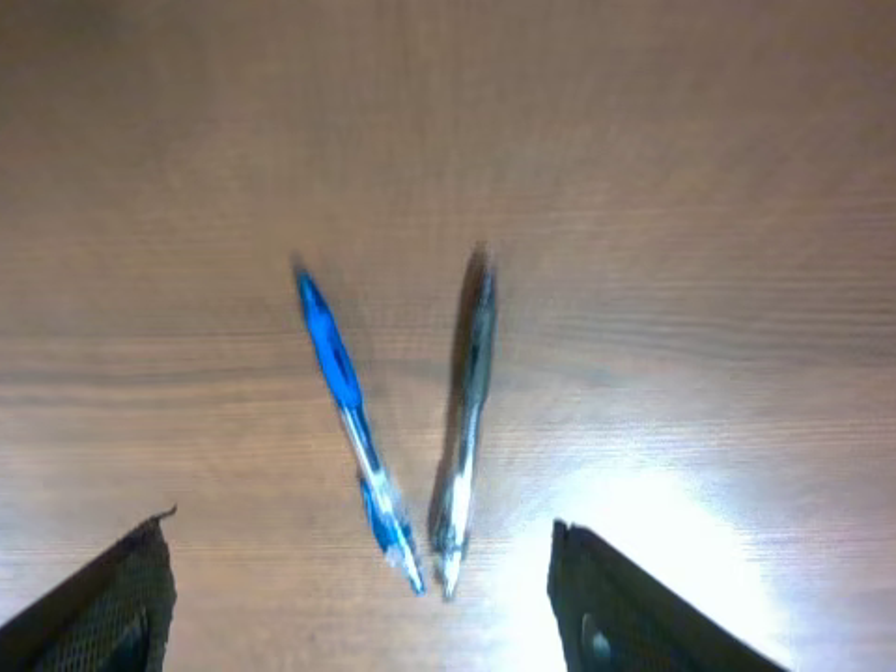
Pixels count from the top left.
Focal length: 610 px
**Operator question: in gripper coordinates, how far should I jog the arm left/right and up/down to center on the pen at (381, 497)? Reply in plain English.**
It's 0.006 m right and 0.098 m down in the gripper's frame.

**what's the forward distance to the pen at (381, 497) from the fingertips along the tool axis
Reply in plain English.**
Still 0.133 m.

